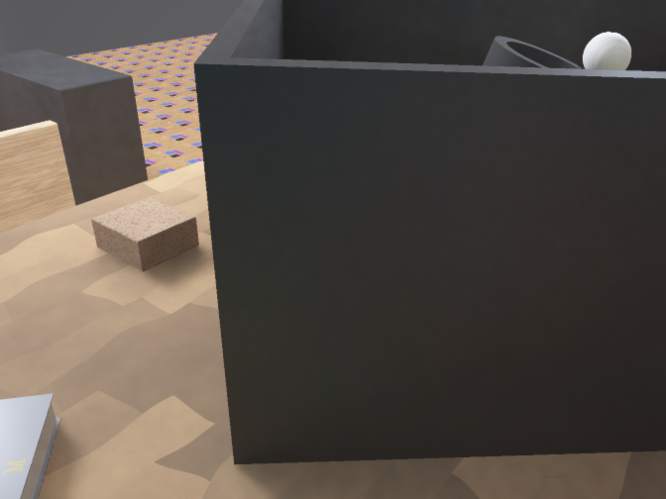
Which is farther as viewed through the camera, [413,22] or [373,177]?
[413,22]

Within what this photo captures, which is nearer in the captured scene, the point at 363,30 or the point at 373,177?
the point at 373,177

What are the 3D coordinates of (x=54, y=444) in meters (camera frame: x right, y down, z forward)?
(-0.159, 0.111, 0.348)

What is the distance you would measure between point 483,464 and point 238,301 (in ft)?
0.57

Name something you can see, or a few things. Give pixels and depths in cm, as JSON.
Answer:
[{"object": "box", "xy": [146, 233], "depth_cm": 50.5}, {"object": "ball", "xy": [608, 52], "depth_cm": 48.5}]

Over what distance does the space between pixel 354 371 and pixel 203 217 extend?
0.34 meters

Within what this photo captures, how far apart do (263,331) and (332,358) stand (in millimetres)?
38

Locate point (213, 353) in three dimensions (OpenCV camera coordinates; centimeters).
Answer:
(-8.3, 7.3, 41.7)

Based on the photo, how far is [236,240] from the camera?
0.26 metres

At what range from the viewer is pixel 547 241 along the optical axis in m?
0.27

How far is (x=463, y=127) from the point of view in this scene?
238 millimetres

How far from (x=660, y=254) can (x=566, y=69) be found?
10.4 centimetres

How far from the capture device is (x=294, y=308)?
0.28 metres

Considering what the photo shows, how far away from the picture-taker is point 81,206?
0.61 meters

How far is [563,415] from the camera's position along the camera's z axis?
12.73 inches

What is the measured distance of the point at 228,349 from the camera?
29.3 cm

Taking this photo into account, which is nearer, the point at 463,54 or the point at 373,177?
the point at 373,177

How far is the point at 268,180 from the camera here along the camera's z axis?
249 mm
